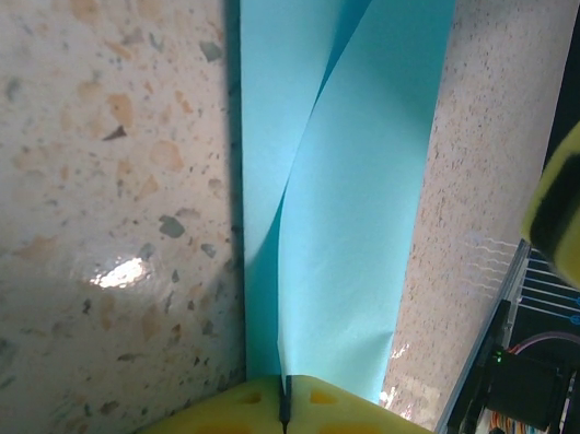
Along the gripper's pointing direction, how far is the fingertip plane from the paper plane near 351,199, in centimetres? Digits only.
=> 3.2
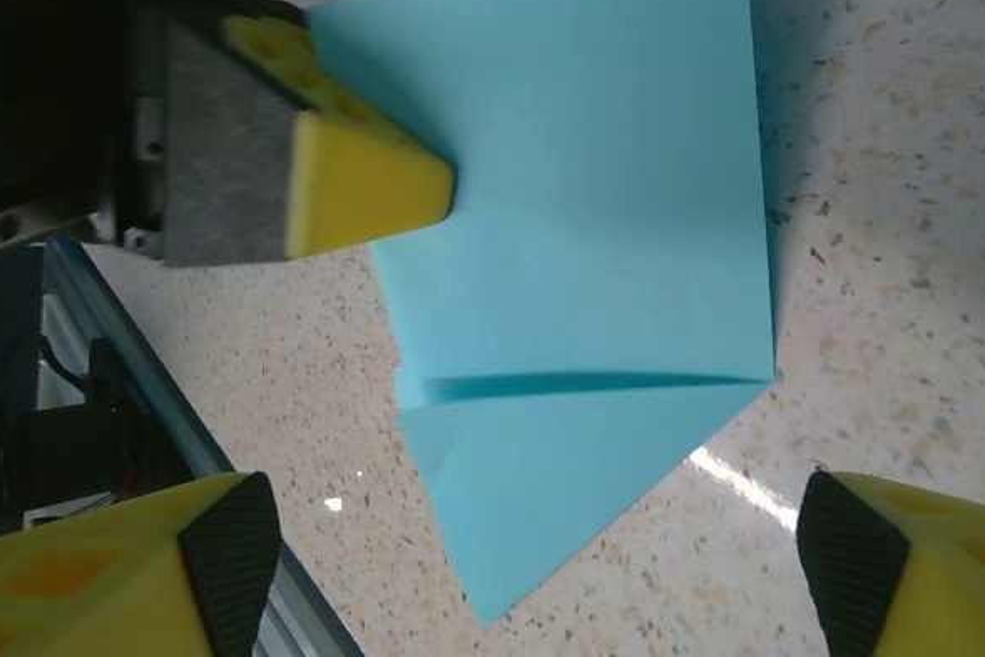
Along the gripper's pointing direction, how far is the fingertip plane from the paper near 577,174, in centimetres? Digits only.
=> 7.5
